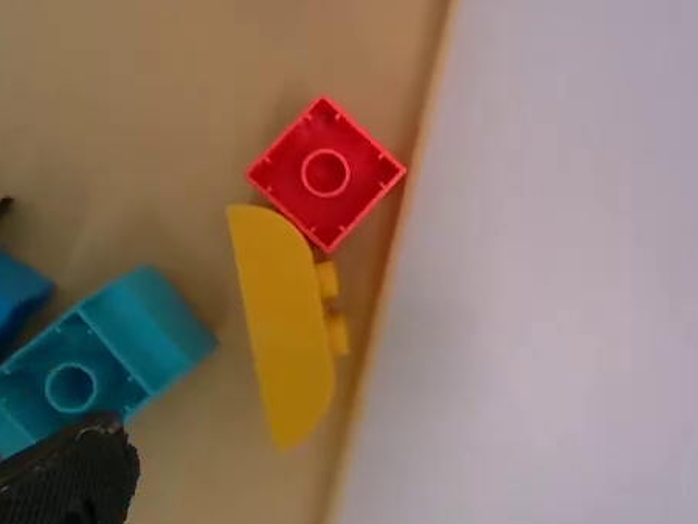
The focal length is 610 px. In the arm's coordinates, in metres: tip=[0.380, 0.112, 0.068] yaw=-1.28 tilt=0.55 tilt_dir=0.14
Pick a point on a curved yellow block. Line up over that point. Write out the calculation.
Curved yellow block: pixel (295, 338)
Spot straight below the gripper: (396, 363)
Offset right in the picture ≈ -0.027 m
Offset up in the picture ≈ 0.012 m
Picture right, in the arm's axes = (cos(yaw), sin(yaw)) = (cos(-1.28), sin(-1.28)) = (0.287, -0.958)
Picture up, in the arm's axes = (-sin(yaw), cos(yaw)) = (0.958, 0.287)
Move = offset right * picture right + offset up * picture up = -0.027 * (0.287, -0.958) + 0.012 * (0.958, 0.287) = (0.004, 0.029) m
Goal = tip + move = (0.380, 0.112) + (0.004, 0.029) = (0.384, 0.141) m
Length of the move = sqrt(0.004^2 + 0.029^2) = 0.029 m
Lined up before moving (within 0.02 m)? 0.029 >= 0.02, so no
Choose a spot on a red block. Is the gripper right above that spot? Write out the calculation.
Red block: pixel (323, 172)
Spot straight below the gripper: (396, 363)
Offset right in the picture ≈ -0.020 m
Offset up in the picture ≈ 0.057 m
Picture right, in the arm's axes = (cos(yaw), sin(yaw)) = (cos(-1.28), sin(-1.28)) = (0.287, -0.958)
Picture up, in the arm's axes = (-sin(yaw), cos(yaw)) = (0.958, 0.287)
Move = offset right * picture right + offset up * picture up = -0.020 * (0.287, -0.958) + 0.057 * (0.958, 0.287) = (0.049, 0.036) m
Goal = tip + move = (0.380, 0.112) + (0.049, 0.036) = (0.429, 0.148) m
Length of the move = sqrt(0.049^2 + 0.036^2) = 0.061 m
Lined up (within 0.02 m)? 0.061 >= 0.02, so no
